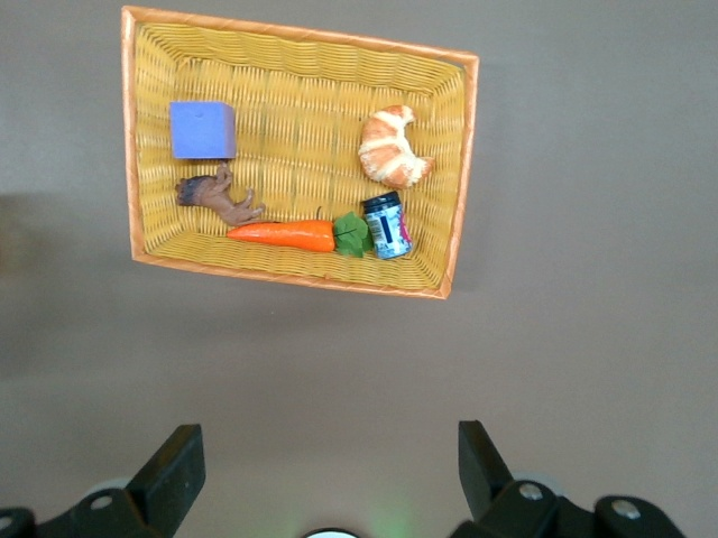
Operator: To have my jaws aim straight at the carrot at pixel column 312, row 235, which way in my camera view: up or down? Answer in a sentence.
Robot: Move the hand up.
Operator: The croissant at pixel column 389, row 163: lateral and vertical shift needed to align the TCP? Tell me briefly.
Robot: About 4.8 centimeters right and 14.6 centimeters up.
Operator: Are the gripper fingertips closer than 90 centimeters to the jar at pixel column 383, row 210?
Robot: yes
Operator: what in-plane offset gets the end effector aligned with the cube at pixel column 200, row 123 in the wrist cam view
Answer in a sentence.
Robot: The move is 17.0 centimeters left and 18.8 centimeters up.
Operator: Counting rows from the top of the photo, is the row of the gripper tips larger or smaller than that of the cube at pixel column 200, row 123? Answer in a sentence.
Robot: The row number is larger for the gripper tips.
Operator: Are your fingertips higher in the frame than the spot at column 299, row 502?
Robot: Yes.
